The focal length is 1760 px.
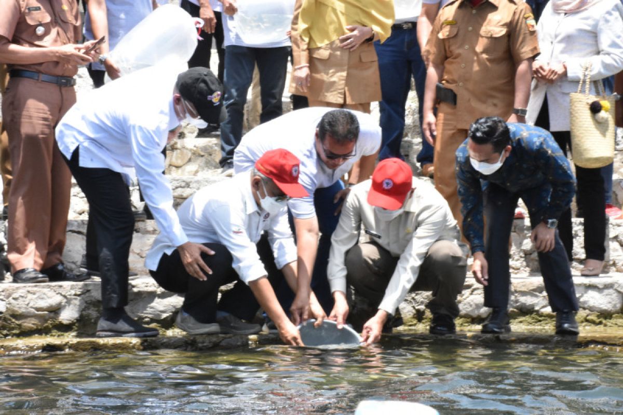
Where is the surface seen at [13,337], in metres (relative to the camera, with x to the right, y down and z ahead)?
(-1.94, 0.84, 11.42)

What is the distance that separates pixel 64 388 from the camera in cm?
901

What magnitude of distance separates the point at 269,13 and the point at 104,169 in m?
3.91

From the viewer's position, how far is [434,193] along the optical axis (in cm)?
1148

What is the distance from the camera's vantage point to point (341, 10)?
43.2 ft

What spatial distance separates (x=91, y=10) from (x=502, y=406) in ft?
18.3

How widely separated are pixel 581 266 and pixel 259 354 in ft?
12.0

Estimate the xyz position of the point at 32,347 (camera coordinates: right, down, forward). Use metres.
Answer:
(-1.72, 0.87, 10.87)

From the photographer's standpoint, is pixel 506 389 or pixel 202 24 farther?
pixel 202 24

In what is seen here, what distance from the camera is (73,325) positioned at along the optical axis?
11.6 m

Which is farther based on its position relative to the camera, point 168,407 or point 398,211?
point 398,211

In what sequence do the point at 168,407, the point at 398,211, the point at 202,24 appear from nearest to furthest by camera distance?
1. the point at 168,407
2. the point at 398,211
3. the point at 202,24

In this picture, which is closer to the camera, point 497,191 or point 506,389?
point 506,389

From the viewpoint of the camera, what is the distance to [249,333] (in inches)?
455

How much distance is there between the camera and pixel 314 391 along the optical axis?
29.4ft

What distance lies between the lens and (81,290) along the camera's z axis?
37.8 feet

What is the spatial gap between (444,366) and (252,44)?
14.8 ft

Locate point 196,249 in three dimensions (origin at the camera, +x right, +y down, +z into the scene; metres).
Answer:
(-0.70, 0.26, 10.70)

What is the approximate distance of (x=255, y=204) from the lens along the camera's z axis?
10.9m

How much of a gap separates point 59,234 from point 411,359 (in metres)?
2.73

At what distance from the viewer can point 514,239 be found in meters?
13.4

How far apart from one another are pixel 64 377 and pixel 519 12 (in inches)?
179

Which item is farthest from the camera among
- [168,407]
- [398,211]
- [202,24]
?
[202,24]
